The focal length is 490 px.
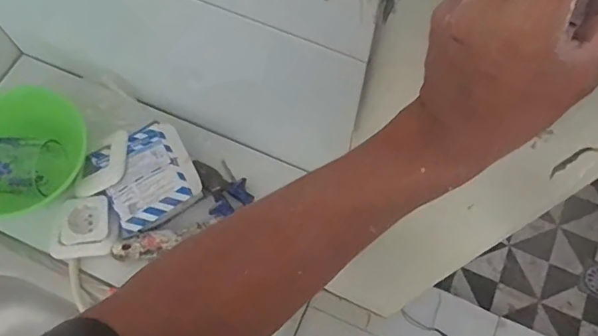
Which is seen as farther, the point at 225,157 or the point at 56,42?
the point at 56,42

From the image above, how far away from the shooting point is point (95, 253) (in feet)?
1.993

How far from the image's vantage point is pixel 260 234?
1.004 ft

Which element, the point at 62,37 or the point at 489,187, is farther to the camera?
the point at 489,187

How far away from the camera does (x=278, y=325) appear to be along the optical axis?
321mm

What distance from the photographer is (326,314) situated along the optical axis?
143.7 centimetres

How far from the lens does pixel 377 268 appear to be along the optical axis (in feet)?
4.738

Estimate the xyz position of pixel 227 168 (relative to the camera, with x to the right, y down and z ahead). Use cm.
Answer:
(-9.4, 0.1, 65.1)

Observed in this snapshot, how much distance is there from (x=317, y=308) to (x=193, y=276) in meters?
1.185

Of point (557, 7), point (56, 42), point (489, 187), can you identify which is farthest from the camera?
point (489, 187)

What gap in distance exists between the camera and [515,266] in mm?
1541

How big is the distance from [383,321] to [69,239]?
1054 millimetres

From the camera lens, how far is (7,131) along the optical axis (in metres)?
0.626

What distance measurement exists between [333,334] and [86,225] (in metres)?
0.986

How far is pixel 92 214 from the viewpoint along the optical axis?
62.5 cm

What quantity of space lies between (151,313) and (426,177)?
0.597 ft

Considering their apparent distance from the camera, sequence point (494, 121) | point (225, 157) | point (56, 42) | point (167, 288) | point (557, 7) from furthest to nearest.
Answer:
point (56, 42)
point (225, 157)
point (167, 288)
point (494, 121)
point (557, 7)

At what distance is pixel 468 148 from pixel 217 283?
6.56 inches

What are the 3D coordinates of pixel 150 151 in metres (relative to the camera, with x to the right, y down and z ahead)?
(-0.187, -0.021, 0.621)

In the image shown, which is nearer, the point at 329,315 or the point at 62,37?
the point at 62,37

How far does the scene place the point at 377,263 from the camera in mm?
1441

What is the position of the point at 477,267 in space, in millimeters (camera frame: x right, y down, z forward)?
(570, 319, 1574)

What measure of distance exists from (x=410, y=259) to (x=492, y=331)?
1.009ft
